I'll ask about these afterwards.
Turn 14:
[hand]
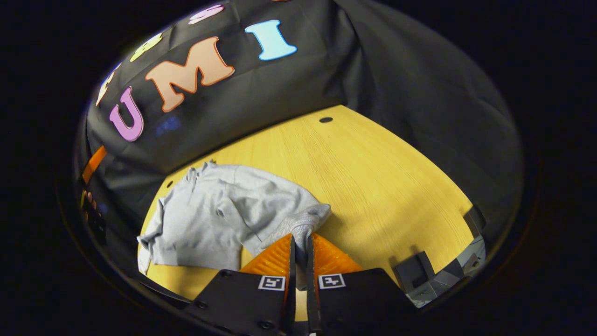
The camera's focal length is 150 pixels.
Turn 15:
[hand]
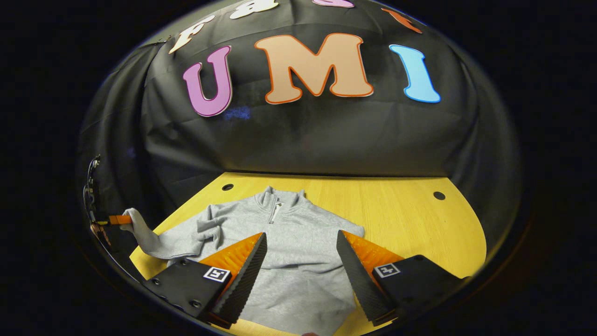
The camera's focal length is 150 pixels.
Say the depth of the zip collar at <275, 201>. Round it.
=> approximately 0.48 meters
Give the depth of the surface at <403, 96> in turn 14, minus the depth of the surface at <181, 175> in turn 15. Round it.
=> -0.15 meters
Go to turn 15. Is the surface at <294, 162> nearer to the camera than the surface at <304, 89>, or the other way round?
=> the surface at <304, 89>
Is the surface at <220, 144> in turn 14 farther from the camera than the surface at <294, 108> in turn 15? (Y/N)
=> Y
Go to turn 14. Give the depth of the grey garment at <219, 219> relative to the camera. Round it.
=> approximately 0.31 meters
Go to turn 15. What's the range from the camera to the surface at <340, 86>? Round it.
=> approximately 0.40 meters
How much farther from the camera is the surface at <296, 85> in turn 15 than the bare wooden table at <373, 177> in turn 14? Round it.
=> 0.13 meters
